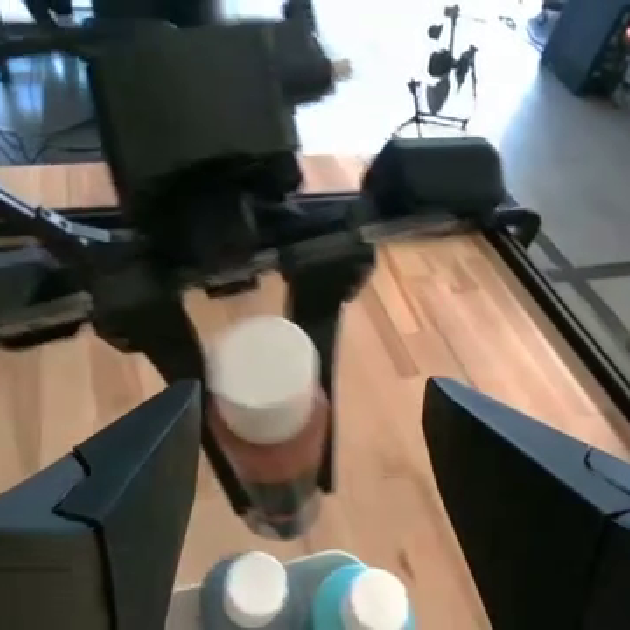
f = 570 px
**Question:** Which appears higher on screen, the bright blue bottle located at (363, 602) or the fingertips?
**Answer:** The fingertips are higher in the 2D image.

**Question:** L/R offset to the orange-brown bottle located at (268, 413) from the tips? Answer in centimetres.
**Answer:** 1.2 cm left, approximately.

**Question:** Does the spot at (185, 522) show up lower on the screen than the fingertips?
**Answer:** Yes.

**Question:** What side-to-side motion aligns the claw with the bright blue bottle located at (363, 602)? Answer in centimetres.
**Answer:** About 2.9 cm right, I think.

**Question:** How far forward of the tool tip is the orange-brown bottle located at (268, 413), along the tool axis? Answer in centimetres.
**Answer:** 2.5 cm forward.

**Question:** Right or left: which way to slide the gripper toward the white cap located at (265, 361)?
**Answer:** Pretty sure it's left.

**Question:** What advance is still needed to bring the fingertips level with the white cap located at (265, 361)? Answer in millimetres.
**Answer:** 33 mm from the fingertips.

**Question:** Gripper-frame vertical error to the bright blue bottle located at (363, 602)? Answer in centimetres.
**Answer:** The gripper should go 15.3 cm down.

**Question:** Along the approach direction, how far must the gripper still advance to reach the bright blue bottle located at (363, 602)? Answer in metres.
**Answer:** Around 0.094 m forward.

